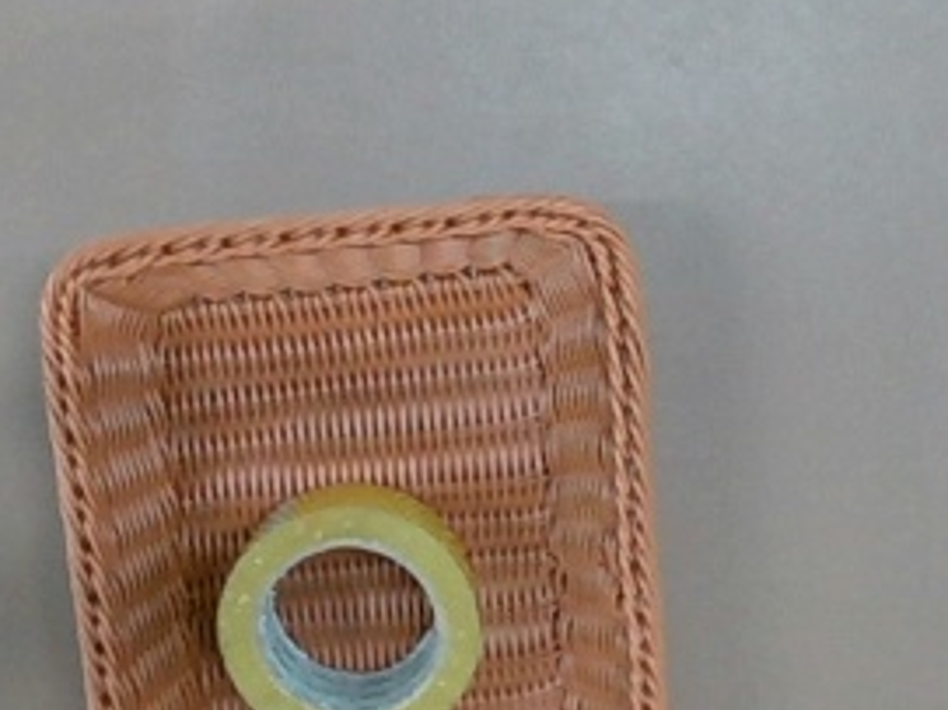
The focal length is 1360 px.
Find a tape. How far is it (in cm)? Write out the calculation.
Pixel: (337, 708)
Endpoints: (218, 619), (477, 619)
Span in pixels = 477 - 218 = 259 px
Actual span ≈ 11.1 cm
Depth = focal length × actual span / span in pixels = 1360 × 11.1 / 259 = 58.3 cm
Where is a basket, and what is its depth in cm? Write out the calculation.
Pixel: (446, 355)
Endpoints: (80, 629), (652, 576)
Span in pixels = √((652 - 80)² + (629 - 576)²) = 574 px
Actual span ≈ 24.2 cm
Depth = focal length × actual span / span in pixels = 1360 × 24.2 / 574 = 57.3 cm
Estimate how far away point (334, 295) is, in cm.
60.2
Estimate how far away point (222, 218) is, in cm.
60.6
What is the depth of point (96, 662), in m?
0.575
